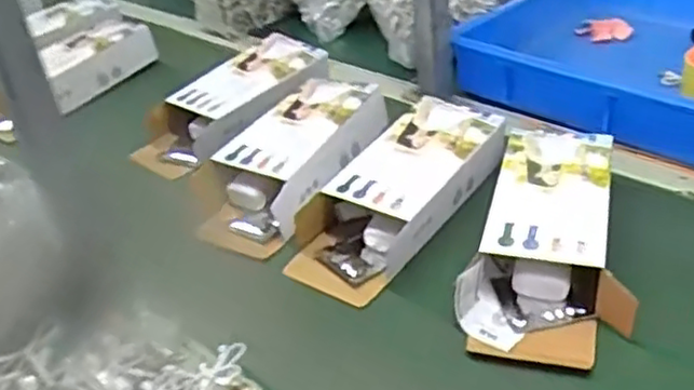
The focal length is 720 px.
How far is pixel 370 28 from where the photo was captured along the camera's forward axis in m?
1.013

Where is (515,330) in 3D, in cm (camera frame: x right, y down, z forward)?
(13.3, 10.6, 56.3)

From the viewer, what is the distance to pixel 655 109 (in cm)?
68.2

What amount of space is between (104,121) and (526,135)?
602mm

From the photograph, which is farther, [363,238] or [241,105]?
[241,105]

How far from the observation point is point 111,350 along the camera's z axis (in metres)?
0.540

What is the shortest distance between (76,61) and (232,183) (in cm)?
38.2

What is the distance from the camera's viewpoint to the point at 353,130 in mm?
760

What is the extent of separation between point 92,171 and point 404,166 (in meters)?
0.546

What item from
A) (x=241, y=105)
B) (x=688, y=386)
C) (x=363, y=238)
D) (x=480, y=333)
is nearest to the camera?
(x=688, y=386)

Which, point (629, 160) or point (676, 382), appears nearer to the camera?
point (676, 382)

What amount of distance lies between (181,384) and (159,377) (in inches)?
0.68

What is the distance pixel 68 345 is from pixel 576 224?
16.44 inches

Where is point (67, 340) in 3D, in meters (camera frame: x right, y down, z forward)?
(-0.222, 0.116, 0.570)

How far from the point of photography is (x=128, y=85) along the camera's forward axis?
1.013 meters

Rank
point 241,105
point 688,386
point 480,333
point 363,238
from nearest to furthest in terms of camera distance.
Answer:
point 688,386 < point 480,333 < point 363,238 < point 241,105

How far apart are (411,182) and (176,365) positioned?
0.258m

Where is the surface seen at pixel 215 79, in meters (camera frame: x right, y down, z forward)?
(-0.159, -0.139, 0.862)

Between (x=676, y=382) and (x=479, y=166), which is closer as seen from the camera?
(x=676, y=382)

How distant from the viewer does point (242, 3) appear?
105.6 centimetres

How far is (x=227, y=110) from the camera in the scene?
809mm

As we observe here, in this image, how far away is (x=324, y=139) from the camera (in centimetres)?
73.2

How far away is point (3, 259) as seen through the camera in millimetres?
606
